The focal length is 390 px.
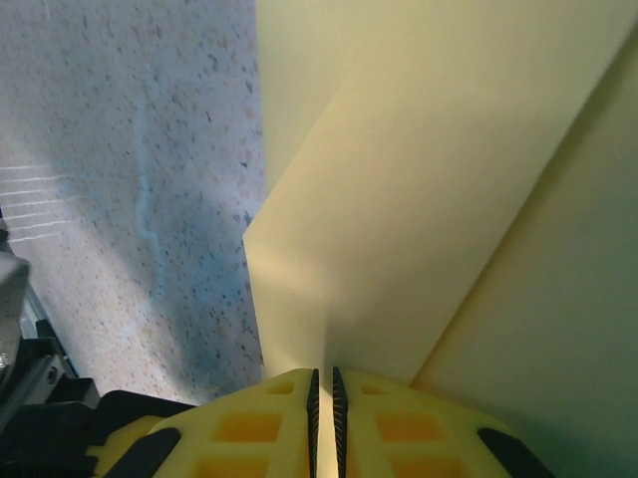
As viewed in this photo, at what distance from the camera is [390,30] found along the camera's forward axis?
0.073m

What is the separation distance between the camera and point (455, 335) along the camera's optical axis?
7.5 centimetres

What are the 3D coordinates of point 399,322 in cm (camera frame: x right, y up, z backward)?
(1.7, -1.7, -8.4)

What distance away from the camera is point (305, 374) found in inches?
3.28

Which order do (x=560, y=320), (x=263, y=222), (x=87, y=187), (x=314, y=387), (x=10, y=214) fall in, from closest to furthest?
1. (x=560, y=320)
2. (x=314, y=387)
3. (x=263, y=222)
4. (x=87, y=187)
5. (x=10, y=214)

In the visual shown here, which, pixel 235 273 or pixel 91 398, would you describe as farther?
pixel 91 398

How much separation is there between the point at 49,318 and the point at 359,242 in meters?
0.460

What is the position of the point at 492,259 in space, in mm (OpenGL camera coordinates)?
(30, -3, -67)

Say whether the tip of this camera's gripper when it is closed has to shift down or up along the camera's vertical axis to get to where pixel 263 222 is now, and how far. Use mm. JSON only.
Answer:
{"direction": "up", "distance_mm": 40}

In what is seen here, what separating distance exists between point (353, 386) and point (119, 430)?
7.7cm

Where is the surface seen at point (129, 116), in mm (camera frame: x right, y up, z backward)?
(-78, 52, -159)

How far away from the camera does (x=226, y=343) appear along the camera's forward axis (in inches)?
5.51

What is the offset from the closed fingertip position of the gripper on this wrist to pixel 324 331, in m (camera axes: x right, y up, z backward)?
(0.000, 0.012, -0.009)

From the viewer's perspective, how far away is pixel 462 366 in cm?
7.5

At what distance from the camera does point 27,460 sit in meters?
0.098

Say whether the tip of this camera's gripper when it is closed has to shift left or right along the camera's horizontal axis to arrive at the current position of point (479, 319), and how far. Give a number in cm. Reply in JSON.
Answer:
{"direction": "right", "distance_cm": 2.8}

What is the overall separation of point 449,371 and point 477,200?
35 mm

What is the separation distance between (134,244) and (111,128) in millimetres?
54

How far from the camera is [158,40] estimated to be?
0.129 metres

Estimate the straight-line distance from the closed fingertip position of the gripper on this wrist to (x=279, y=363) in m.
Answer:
0.029

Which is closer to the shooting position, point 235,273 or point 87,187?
point 235,273

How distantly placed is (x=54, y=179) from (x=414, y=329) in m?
0.289

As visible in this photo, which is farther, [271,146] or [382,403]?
[271,146]

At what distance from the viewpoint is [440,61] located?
0.220 ft

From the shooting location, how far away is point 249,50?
9.8 centimetres

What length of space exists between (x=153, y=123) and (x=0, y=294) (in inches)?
3.43

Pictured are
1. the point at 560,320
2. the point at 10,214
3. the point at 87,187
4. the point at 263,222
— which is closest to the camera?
the point at 560,320
